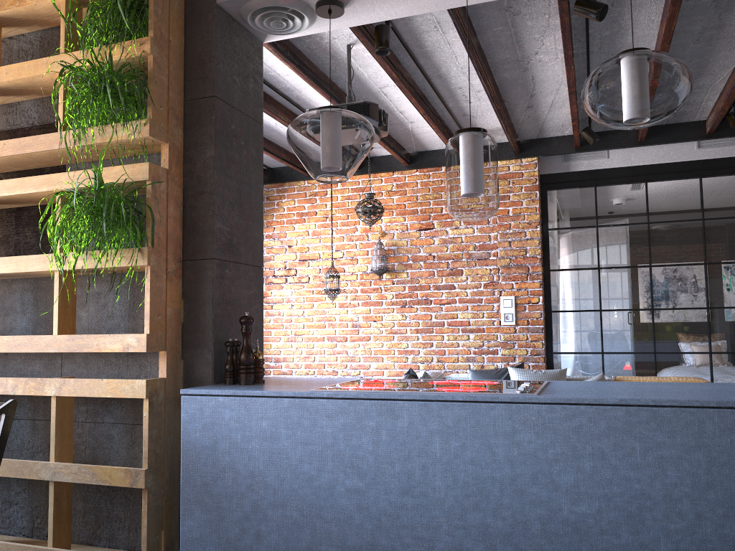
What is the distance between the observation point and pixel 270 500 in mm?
2173

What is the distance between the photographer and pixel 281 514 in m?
2.16

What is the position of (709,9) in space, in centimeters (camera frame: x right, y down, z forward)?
(183, -144, 340)

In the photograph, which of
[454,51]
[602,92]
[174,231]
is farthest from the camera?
[454,51]

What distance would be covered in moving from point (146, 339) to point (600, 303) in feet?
14.2

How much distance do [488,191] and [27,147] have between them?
1.90m

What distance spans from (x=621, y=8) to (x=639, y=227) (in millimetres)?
2614

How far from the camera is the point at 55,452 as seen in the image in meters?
2.52

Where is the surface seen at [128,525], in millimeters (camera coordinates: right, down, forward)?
(-977, 1007, 2605)

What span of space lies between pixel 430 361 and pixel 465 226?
50.9 inches

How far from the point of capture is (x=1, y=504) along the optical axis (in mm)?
2843

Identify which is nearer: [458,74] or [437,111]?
[458,74]

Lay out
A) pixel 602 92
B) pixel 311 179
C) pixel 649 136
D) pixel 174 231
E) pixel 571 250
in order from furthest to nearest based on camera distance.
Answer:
pixel 311 179, pixel 571 250, pixel 649 136, pixel 174 231, pixel 602 92

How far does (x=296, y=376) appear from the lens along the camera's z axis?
636 centimetres

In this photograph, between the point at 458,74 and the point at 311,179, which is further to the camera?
the point at 311,179

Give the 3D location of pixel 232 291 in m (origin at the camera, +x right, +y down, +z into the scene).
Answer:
(-0.57, 0.05, 2.68)

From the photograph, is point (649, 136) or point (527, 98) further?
point (649, 136)

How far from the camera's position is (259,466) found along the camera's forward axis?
219 centimetres

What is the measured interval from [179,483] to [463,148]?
5.60 ft

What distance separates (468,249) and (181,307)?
3698mm

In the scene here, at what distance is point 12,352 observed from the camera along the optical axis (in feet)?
9.45

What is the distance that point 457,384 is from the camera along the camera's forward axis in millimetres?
2335

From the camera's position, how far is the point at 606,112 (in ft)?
7.24
